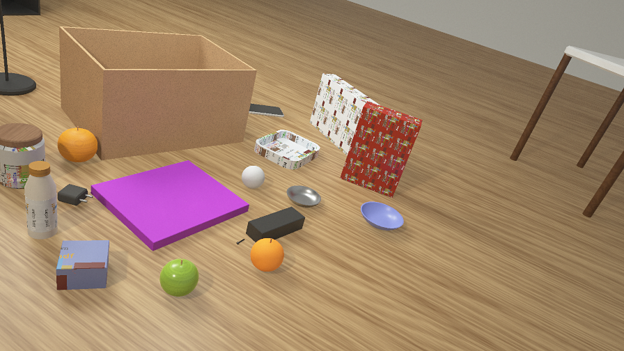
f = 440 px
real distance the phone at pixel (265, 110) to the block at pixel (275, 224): 70cm
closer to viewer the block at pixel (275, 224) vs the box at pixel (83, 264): The box
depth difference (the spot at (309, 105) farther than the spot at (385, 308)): 88cm
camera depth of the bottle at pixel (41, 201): 73cm
